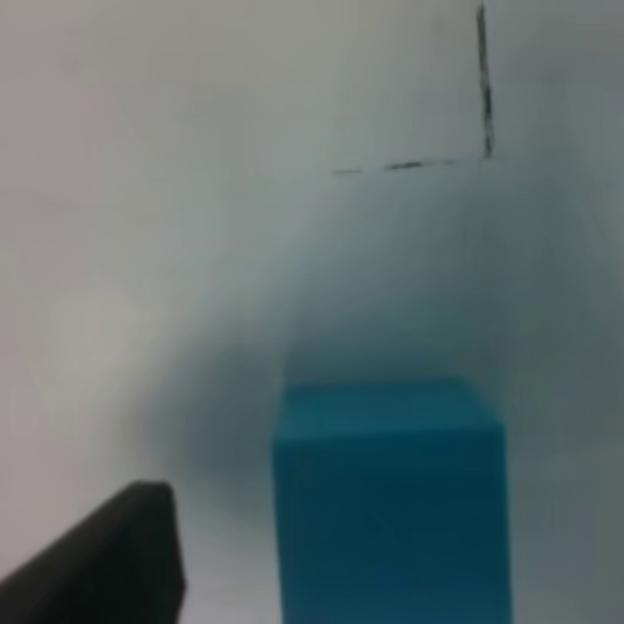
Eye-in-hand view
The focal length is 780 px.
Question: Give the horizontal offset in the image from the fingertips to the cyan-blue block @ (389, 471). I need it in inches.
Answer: left by 0.3

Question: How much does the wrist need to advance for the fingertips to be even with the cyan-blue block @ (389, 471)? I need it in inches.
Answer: 0.3

